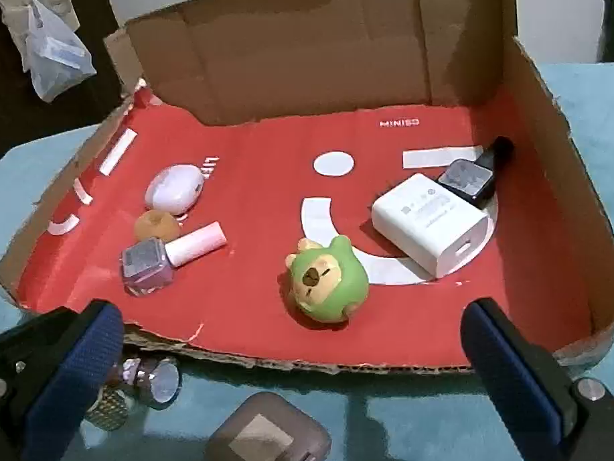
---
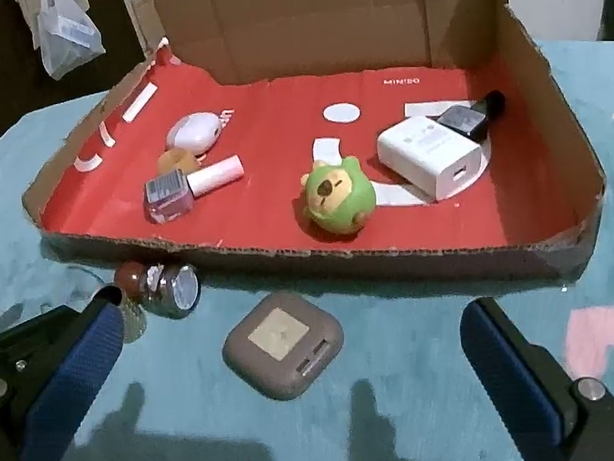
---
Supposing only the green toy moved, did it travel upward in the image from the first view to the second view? yes
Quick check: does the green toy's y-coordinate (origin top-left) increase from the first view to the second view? no
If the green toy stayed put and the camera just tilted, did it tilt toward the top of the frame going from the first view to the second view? no
